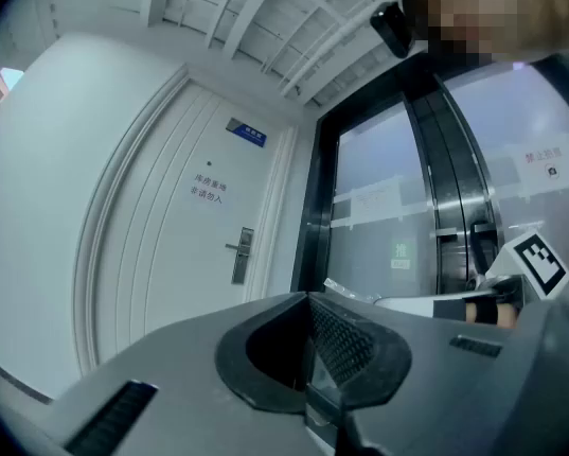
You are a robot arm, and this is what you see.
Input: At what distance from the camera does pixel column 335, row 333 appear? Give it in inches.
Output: 3.0 in
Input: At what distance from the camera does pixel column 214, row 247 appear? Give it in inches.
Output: 33.4 in
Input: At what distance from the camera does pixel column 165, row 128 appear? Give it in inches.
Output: 28.0 in
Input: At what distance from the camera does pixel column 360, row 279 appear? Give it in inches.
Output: 30.6 in
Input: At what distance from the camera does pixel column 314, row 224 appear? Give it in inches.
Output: 44.7 in
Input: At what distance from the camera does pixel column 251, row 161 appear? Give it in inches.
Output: 39.9 in
